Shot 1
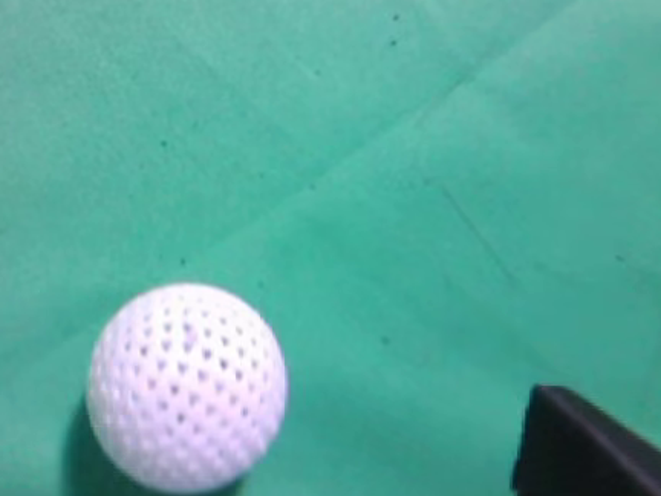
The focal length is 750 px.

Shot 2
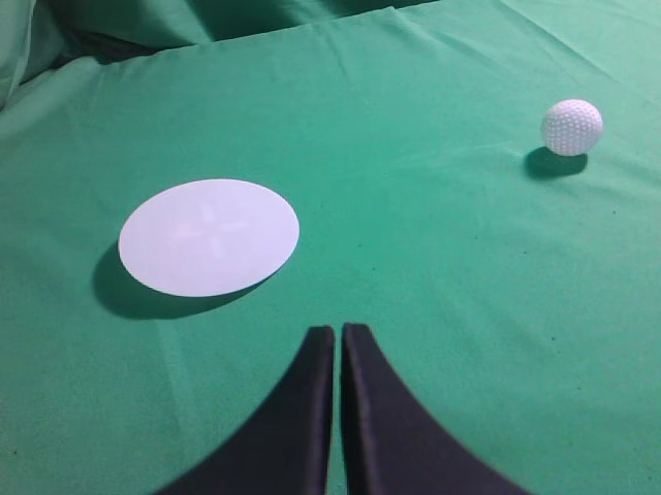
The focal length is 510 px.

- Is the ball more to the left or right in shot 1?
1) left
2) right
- 1
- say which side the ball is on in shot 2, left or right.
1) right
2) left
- 1
